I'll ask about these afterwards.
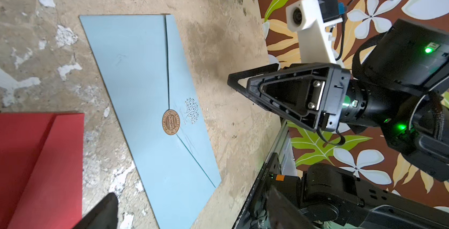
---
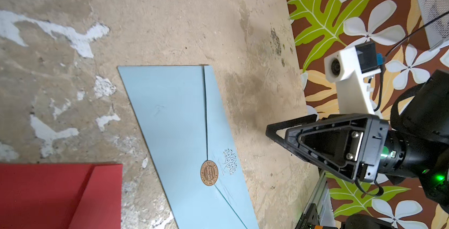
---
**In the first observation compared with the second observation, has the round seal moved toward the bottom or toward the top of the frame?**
Toward the top.

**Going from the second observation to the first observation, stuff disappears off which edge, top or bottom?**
Top.

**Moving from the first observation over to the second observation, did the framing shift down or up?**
Up.

